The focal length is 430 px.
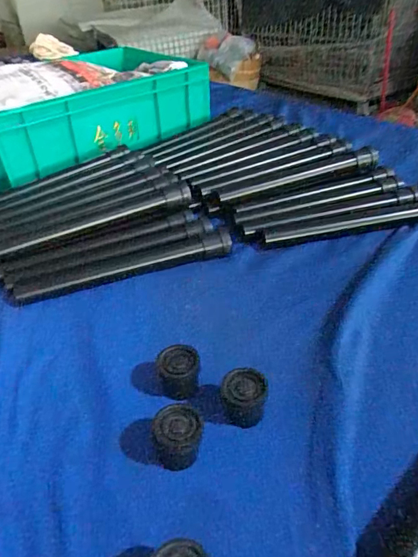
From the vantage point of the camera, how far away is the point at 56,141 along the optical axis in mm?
654

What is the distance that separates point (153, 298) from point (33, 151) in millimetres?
343

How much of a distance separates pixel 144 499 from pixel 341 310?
0.787 feet

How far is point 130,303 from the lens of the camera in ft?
1.52

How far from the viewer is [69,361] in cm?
40.5

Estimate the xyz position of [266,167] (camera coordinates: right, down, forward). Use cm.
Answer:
(8.4, -16.5, 62.5)

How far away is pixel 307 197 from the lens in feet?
1.93

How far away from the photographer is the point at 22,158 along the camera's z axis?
643 mm

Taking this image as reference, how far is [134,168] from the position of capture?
2.057 feet

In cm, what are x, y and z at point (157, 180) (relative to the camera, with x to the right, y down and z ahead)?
(-7.1, -13.5, 58.2)

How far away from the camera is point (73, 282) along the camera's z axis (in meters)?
0.48

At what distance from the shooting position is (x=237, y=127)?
0.74 m

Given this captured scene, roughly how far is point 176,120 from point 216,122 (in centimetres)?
7.3

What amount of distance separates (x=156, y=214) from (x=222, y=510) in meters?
0.35

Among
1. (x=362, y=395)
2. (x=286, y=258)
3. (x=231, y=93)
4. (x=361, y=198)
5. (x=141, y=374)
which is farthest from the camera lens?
(x=231, y=93)

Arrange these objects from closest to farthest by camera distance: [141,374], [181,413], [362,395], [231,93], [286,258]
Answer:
[181,413] → [362,395] → [141,374] → [286,258] → [231,93]

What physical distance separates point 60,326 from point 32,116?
1.094ft

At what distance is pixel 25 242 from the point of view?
0.51m

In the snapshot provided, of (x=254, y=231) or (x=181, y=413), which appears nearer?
(x=181, y=413)

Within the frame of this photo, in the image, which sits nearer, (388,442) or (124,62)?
(388,442)

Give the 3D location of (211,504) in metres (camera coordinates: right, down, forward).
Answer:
(0.002, 0.153, 0.297)

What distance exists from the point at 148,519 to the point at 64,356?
0.17 meters

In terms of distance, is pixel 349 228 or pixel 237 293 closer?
pixel 237 293
